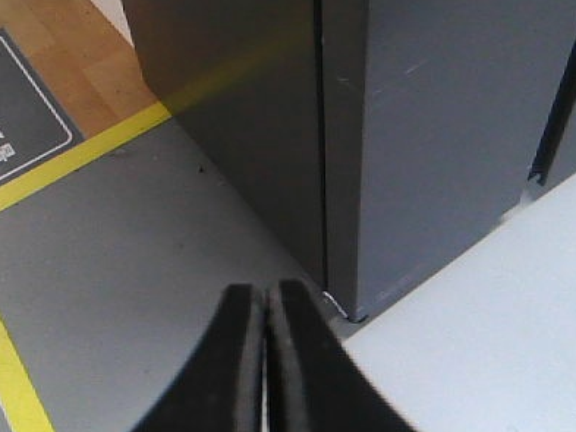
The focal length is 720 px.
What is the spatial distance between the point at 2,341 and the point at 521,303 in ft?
2.801

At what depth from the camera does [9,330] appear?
1.250 metres

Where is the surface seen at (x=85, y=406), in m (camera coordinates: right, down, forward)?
(-0.317, 0.295, 1.176)

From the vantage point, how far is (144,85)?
59.34 inches

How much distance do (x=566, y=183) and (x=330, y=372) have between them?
1325 mm

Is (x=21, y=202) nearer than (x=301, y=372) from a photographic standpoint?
No

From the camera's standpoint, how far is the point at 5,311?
4.165 ft

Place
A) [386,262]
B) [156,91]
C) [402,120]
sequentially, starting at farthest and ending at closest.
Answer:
1. [156,91]
2. [386,262]
3. [402,120]

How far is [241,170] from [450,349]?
1.439 ft

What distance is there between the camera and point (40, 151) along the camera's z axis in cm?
144.3

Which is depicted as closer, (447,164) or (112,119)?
(447,164)

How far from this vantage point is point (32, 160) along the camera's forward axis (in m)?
1.434

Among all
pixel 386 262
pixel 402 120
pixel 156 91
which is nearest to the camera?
pixel 402 120

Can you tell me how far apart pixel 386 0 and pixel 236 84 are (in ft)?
1.299

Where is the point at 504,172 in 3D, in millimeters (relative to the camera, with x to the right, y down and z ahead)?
(328, -68, 1116)

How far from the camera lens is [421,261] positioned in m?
1.160

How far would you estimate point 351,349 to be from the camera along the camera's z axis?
119.1 centimetres

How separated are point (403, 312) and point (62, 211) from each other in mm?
649

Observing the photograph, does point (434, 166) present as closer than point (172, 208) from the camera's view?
Yes

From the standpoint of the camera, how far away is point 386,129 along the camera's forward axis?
79.9cm

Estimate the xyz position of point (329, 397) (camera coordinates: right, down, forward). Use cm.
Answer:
(0.4, 1.9, 8.1)

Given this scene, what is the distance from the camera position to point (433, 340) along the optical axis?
1189 mm

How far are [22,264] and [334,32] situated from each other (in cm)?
85.0
